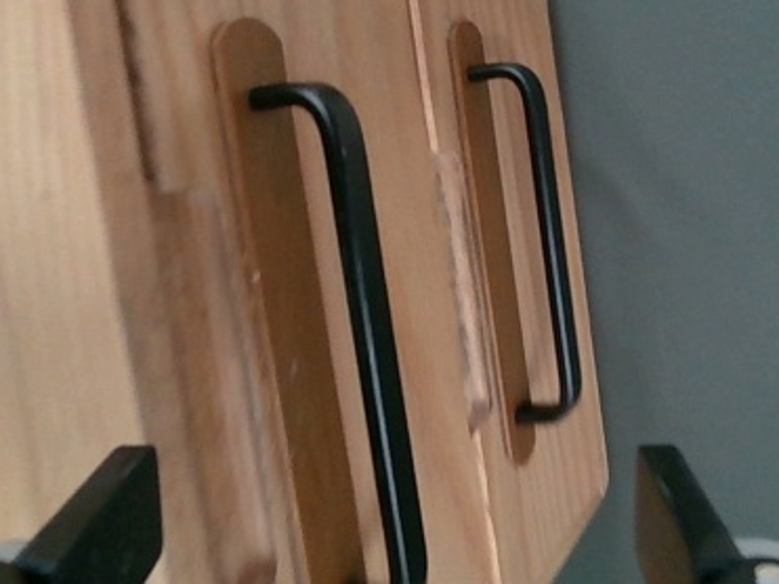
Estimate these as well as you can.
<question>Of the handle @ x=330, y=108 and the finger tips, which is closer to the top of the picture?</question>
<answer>the handle @ x=330, y=108</answer>
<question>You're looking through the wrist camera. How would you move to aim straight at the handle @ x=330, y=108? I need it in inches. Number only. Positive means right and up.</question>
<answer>-0.8, 2.5</answer>
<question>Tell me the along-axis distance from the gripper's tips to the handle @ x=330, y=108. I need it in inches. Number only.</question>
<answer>3.2</answer>
